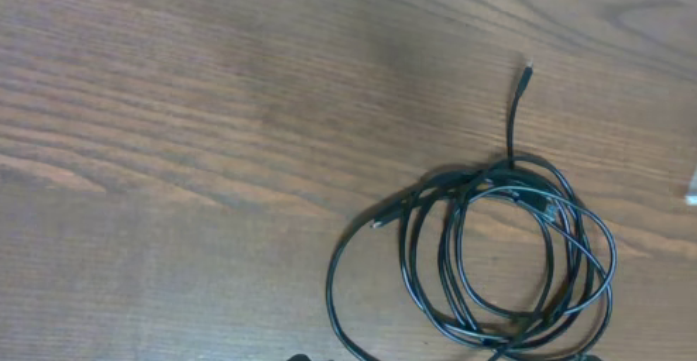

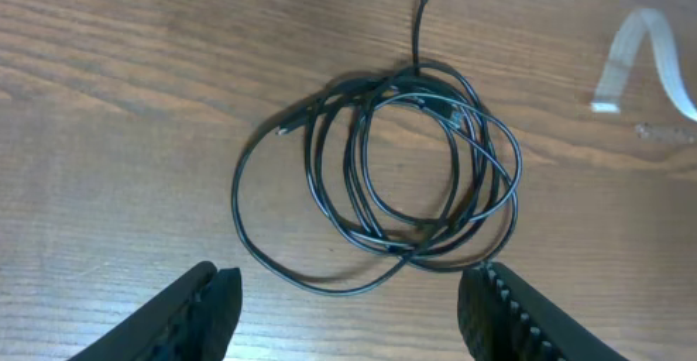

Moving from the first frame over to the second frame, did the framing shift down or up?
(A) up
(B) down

B

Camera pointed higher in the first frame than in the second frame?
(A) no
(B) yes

B

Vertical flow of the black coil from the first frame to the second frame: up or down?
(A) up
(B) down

A

